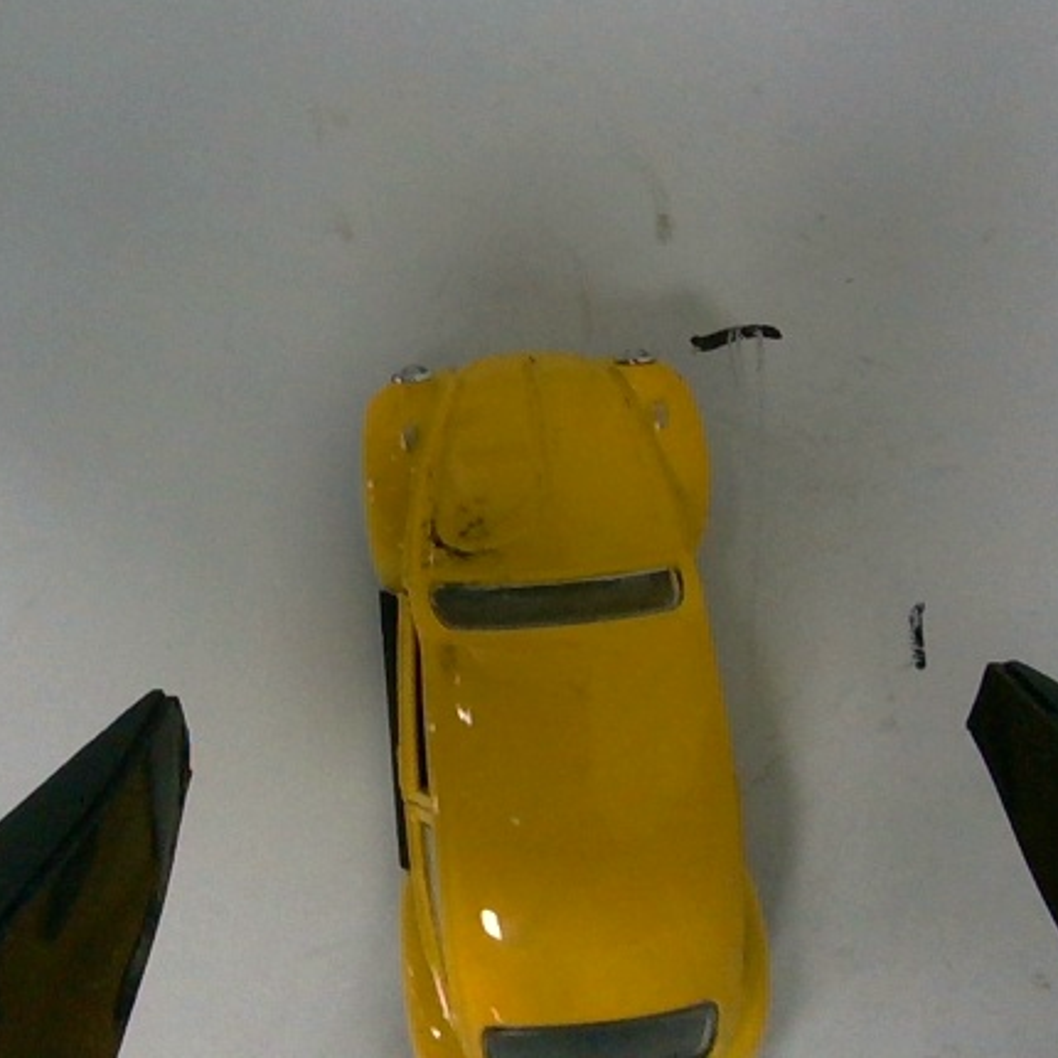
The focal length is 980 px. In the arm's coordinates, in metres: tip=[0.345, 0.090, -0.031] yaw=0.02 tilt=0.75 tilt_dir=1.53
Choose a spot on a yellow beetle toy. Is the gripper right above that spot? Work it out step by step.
Yellow beetle toy: at (557, 690)
Spot straight below the gripper: (526, 699)
Offset right in the picture ≈ 0.004 m
Offset up in the picture ≈ 0.002 m
Picture right, in the arm's axes = (cos(yaw), sin(yaw)) = (cos(0.02), sin(0.02)) = (1.000, 0.020)
Picture up, in the arm's axes = (-sin(yaw), cos(yaw)) = (-0.020, 1.000)
Move = offset right · picture right + offset up · picture up = 0.004 · (1.000, 0.020) + 0.002 · (-0.020, 1.000) = (0.004, 0.002) m
Goal = tip + move = (0.345, 0.090) + (0.004, 0.002) = (0.349, 0.092) m
Distance to move = √(0.004² + 0.002²) = 0.004 m
Lined up (within 0.02 m)? 0.004 < 0.02, so yes
